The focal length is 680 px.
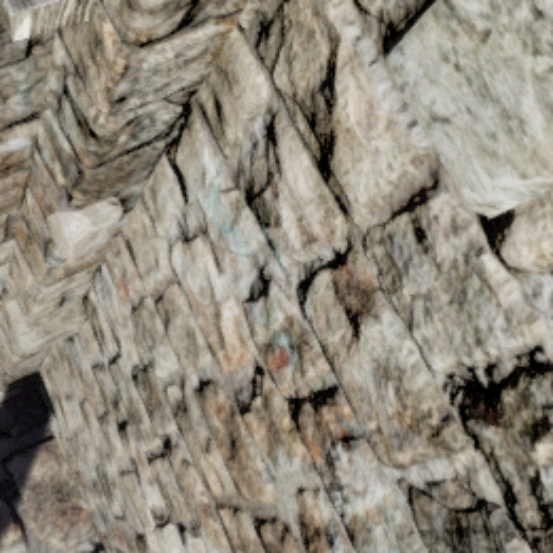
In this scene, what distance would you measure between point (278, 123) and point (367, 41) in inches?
17.4

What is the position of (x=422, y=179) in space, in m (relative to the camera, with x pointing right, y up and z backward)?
(0.30, 0.22, -1.47)

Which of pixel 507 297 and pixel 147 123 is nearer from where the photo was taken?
pixel 507 297

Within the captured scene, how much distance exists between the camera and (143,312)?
338cm

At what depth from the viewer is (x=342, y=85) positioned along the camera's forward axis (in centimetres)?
155

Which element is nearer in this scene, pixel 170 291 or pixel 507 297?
pixel 507 297

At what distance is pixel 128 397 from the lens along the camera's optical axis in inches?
163

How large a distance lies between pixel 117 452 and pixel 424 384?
3505mm

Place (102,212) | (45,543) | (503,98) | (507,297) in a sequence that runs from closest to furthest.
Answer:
(503,98), (507,297), (102,212), (45,543)

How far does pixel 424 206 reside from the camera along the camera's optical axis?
151cm

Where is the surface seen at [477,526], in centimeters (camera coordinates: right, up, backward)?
(46, -57, -185)

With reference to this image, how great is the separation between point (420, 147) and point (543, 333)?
1.37 feet

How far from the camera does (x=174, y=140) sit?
2369 mm

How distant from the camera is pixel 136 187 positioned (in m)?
2.70

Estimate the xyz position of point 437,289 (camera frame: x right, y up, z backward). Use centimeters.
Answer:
(35, -1, -159)

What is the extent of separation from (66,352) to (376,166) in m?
4.06

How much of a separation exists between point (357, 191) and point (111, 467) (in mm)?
4073

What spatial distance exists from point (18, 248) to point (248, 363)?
1.63 metres

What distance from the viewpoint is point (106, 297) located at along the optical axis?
149 inches

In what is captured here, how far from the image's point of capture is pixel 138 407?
403cm

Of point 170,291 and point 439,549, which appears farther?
point 170,291

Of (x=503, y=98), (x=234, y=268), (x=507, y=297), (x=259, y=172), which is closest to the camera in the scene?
(x=503, y=98)

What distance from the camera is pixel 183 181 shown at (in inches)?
96.1
